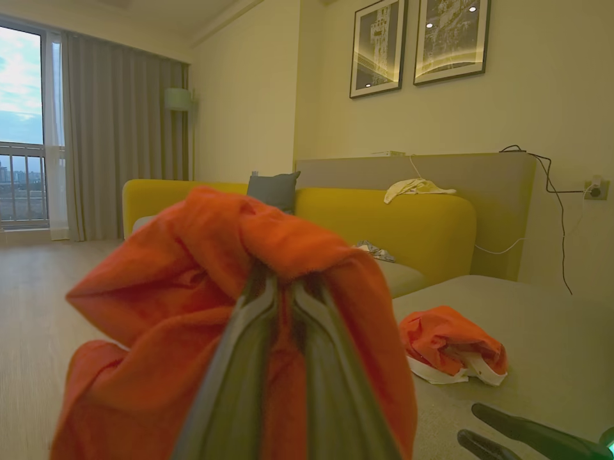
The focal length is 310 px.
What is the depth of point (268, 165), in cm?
272.2
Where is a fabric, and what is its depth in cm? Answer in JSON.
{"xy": [126, 135], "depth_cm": 340.3}
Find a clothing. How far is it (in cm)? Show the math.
Position in the image: (453, 352)
Edge pixels: (452, 382), (454, 310)
Size in pixels = sqrt((454 - 452)^2 + (382 - 310)^2) = 72 px
True size ≈ 11.4 cm
Distance = focal length * true size / size in pixels = 310 * 11.4 / 72 = 49.1 cm
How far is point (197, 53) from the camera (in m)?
3.503
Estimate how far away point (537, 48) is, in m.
1.537
